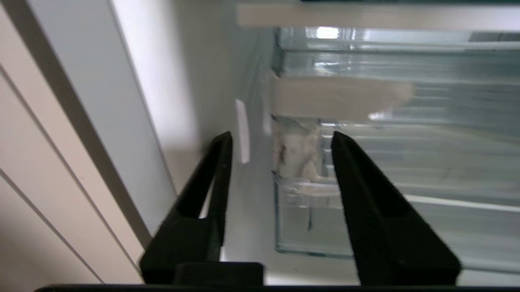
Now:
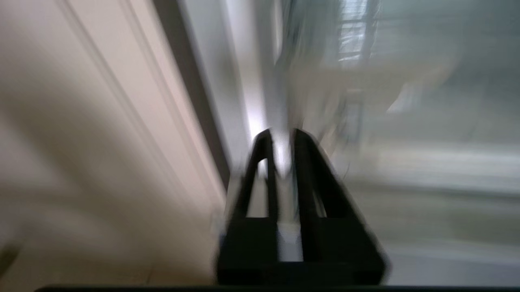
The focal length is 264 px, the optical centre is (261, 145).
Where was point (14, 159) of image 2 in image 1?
out of view
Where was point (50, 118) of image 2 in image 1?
out of view
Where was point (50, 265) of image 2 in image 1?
out of view
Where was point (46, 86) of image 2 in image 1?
out of view
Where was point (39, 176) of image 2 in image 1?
out of view
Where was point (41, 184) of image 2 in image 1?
out of view
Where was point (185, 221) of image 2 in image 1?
out of view
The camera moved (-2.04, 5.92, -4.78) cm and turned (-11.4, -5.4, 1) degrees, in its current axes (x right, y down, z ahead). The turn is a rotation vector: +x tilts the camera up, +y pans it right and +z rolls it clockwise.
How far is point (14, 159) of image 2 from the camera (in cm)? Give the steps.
Match in image 1: out of view, so can't triangulate
Depth ≈ 41.1 cm
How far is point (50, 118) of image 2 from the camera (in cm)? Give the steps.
Match in image 1: out of view, so can't triangulate
Depth ≈ 31.1 cm
